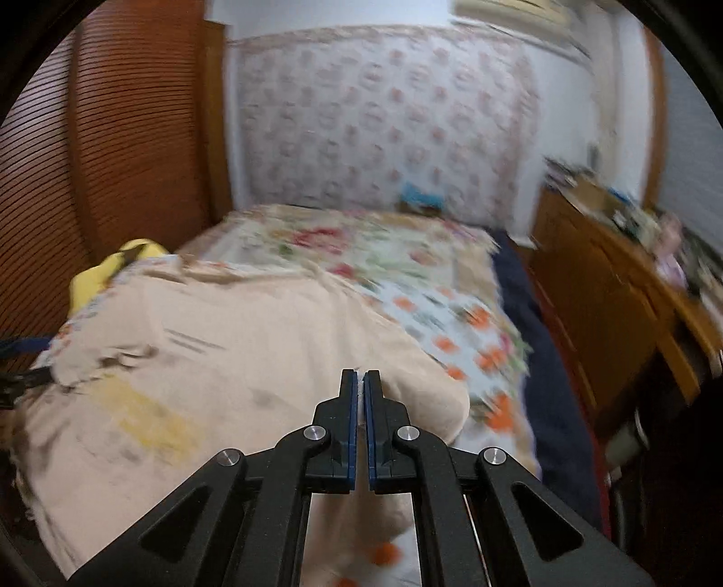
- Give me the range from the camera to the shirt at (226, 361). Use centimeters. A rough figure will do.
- Approximately 26 centimeters.
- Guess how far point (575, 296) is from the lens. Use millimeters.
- About 1187 millimeters from the camera.
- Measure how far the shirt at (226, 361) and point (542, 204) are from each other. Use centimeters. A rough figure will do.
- Close to 213 centimeters.
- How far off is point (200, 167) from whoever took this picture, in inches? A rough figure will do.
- 45 inches, roughly.
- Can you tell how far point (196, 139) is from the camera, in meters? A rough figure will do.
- The depth is 1.04 meters.
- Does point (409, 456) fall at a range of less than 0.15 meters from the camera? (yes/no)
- yes
